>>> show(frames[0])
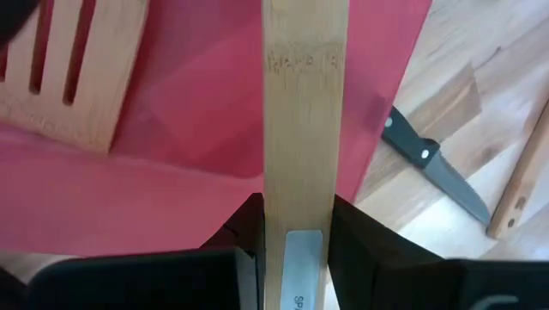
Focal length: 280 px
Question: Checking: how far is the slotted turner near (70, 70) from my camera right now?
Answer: 111 millimeters

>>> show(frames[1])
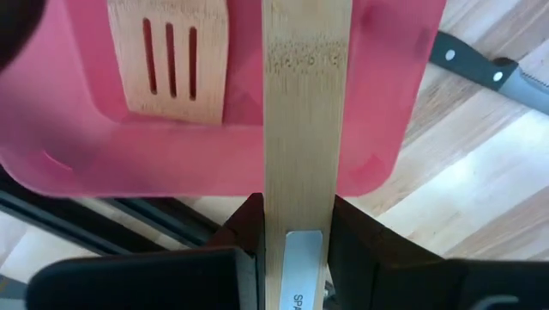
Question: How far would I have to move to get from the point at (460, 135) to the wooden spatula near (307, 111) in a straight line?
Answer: 193 millimeters

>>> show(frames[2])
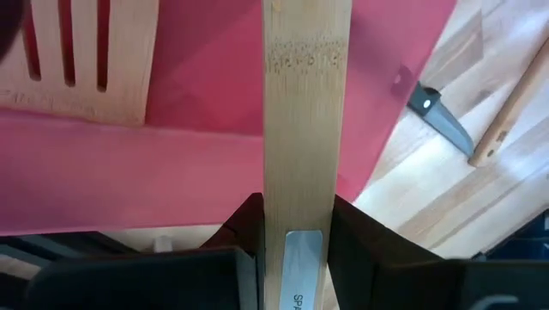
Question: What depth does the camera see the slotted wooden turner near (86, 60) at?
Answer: 116 millimeters

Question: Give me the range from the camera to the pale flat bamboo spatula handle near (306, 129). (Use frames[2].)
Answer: 79 millimeters

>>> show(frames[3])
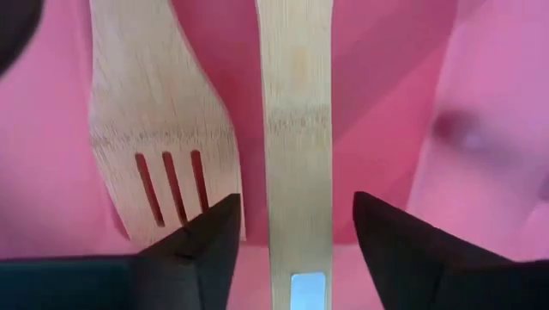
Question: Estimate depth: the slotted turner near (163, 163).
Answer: 129 millimeters

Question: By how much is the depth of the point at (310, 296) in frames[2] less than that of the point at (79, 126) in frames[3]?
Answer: 36 millimeters

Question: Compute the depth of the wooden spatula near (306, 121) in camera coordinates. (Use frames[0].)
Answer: 78 millimeters

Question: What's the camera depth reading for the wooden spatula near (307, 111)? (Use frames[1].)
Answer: 76 millimeters

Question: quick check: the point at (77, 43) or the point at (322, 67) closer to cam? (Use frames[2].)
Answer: the point at (322, 67)

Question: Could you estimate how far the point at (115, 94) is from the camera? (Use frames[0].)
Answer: 120 millimeters

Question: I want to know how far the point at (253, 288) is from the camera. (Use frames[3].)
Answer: 177 millimeters

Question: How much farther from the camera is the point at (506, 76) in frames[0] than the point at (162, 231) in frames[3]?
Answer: 56 millimeters

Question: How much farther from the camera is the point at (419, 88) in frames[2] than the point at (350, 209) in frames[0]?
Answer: 105 millimeters

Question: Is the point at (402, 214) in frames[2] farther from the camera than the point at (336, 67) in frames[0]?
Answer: yes

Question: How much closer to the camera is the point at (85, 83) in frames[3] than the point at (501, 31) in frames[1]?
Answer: 54 millimeters

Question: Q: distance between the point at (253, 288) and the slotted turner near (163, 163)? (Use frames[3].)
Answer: 102 millimeters

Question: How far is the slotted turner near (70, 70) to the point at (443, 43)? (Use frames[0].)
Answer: 204 millimeters

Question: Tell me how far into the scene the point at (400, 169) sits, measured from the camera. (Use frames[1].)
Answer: 226 millimeters

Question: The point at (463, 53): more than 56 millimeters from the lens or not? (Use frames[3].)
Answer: yes

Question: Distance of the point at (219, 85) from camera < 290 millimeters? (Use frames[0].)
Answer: yes

